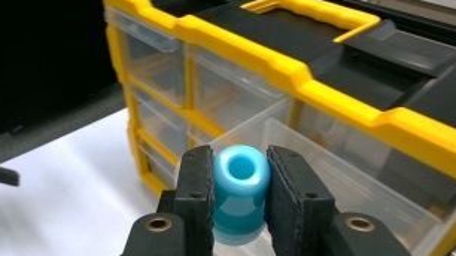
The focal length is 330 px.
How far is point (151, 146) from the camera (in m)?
0.47
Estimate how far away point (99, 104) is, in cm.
172.1
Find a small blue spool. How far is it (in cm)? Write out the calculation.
Position in the image: (240, 164)
Edges: (241, 146), (241, 243)
Size in pixels = 243 - 146 = 97 px
True size ≈ 3.1 cm
Depth = focal length * true size / size in pixels = 330 * 3.1 / 97 = 10.5 cm
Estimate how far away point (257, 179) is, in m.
0.09
